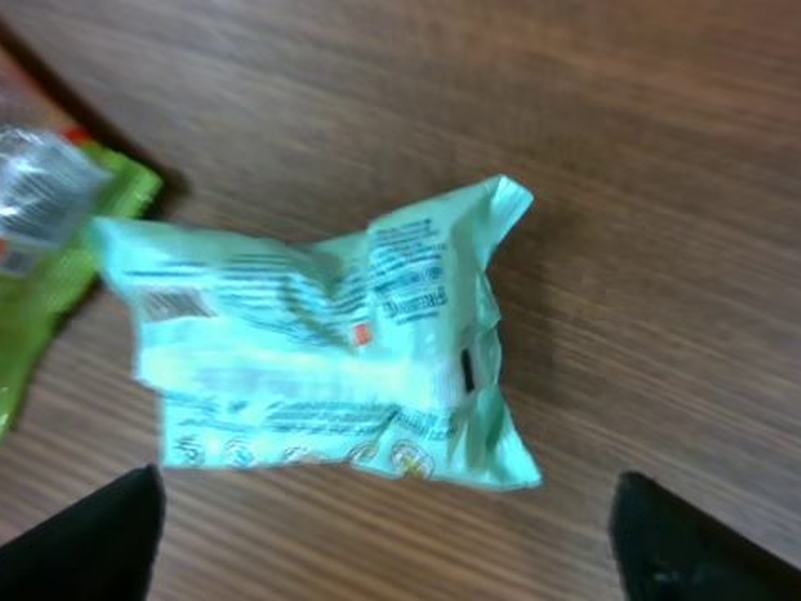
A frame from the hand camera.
1. After mirroring the image left-to-right, would the pale green packet seen at x=319, y=344 sit to the right or left of the barcode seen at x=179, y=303?
left
2. After a 90-degree clockwise rotation of the image, is the barcode positioned above or below the pale green packet seen at x=319, y=344?
above
